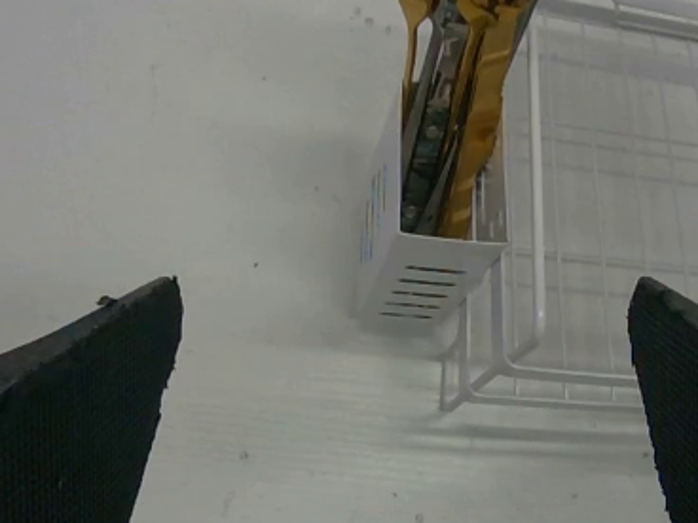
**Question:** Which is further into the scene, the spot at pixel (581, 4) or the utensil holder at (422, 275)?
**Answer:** the spot at pixel (581, 4)

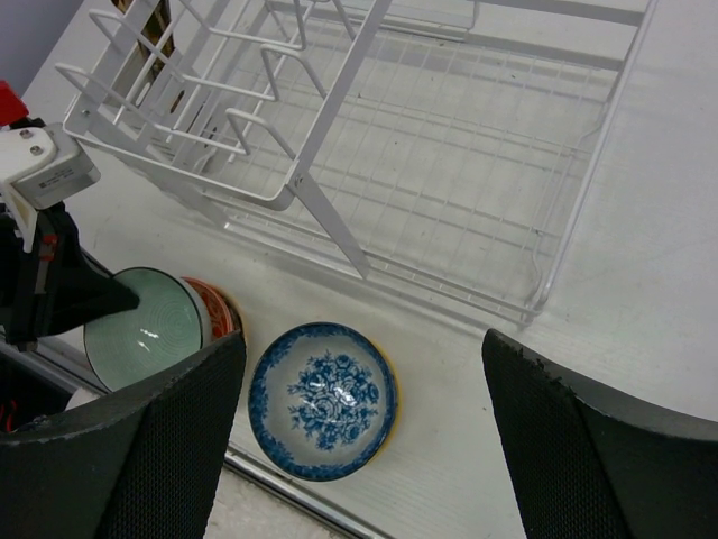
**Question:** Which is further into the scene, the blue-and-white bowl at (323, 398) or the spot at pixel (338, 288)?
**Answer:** the spot at pixel (338, 288)

